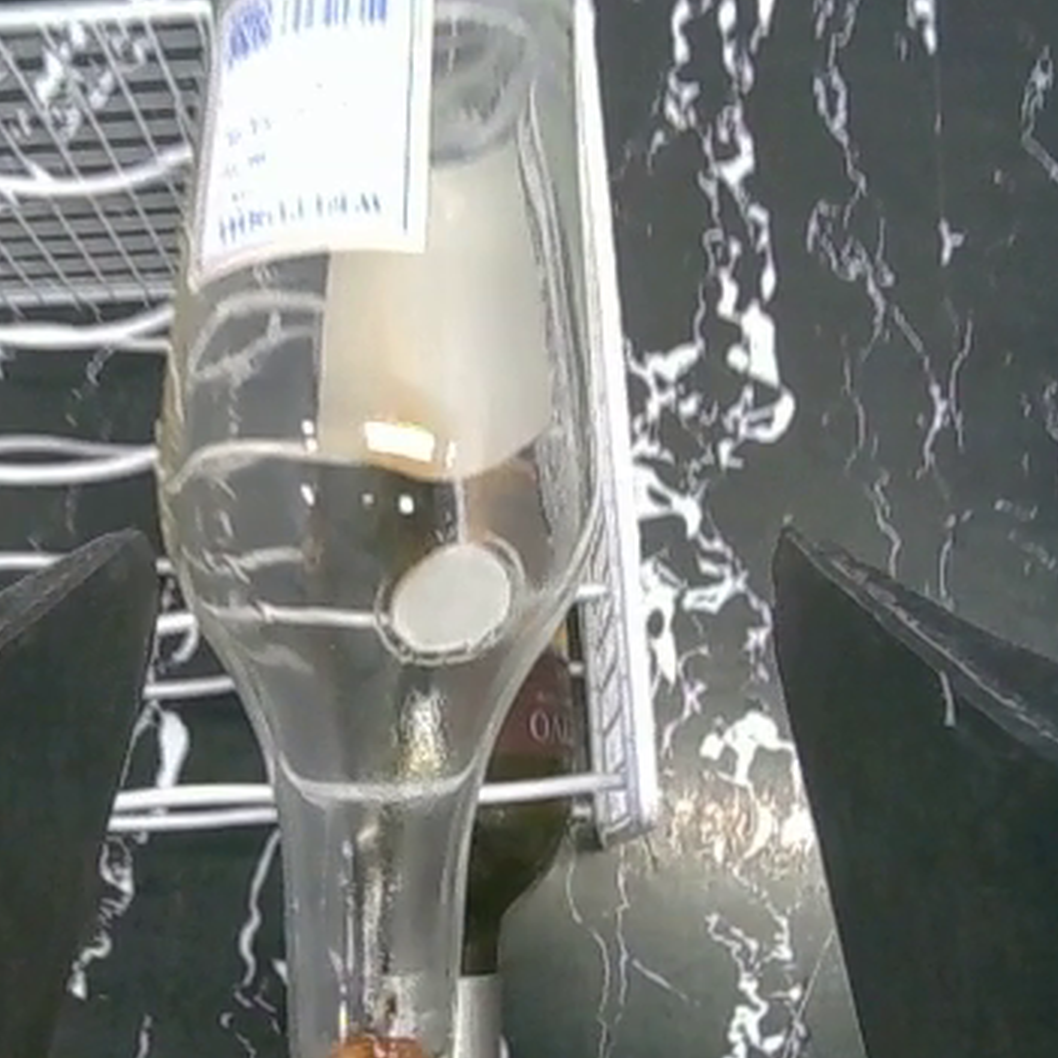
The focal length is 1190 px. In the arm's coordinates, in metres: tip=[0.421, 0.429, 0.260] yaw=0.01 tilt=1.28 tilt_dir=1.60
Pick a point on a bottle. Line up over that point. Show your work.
Bottle: at (513, 836)
Spot straight below the gripper: (497, 746)
Error right in the image ≈ 0.004 m
Error up in the image ≈ -0.020 m
Image right, in the arm's axes = (cos(yaw), sin(yaw)) = (cos(0.01), sin(0.01)) = (1.000, 0.010)
Image up, in the arm's axes = (-sin(yaw), cos(yaw)) = (-0.010, 1.000)
Move = error right · image right + error up · image up = 0.004 · (1.000, 0.010) + (-0.020) · (-0.010, 1.000) = (0.004, -0.020) m
Target = tip + move = (0.421, 0.429) + (0.004, -0.020) = (0.425, 0.409) m
Distance to move = √(0.004² + (-0.020)²) = 0.02040 m
Lined up before the move (within 0.02 m)? 0.02040 ≥ 0.02, so no
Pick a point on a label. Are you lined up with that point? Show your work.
Label: at (311, 164)
Spot straight below the gripper: (497, 746)
Error right in the image ≈ -0.030 m
Error up in the image ≈ 0.089 m
Image right, in the arm's axes = (cos(yaw), sin(yaw)) = (cos(0.01), sin(0.01)) = (1.000, 0.010)
Image up, in the arm's axes = (-sin(yaw), cos(yaw)) = (-0.010, 1.000)
Move = error right · image right + error up · image up = -0.030 · (1.000, 0.010) + 0.089 · (-0.010, 1.000) = (-0.031, 0.089) m
Target = tip + move = (0.421, 0.429) + (-0.031, 0.089) = (0.390, 0.518) m
Distance to move = √((-0.031)² + 0.089²) = 0.094 m
Lined up (within 0.02 m)? 0.094 ≥ 0.02, so no
